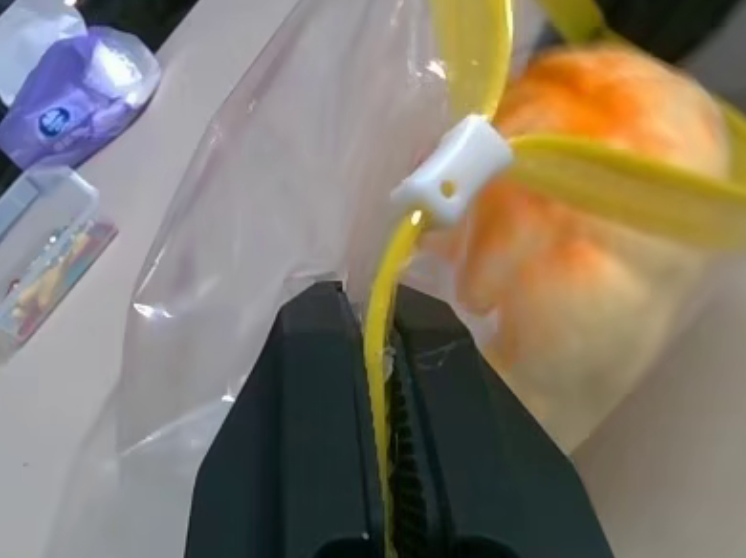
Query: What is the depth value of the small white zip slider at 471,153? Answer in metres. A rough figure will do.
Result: approx. 0.08 metres
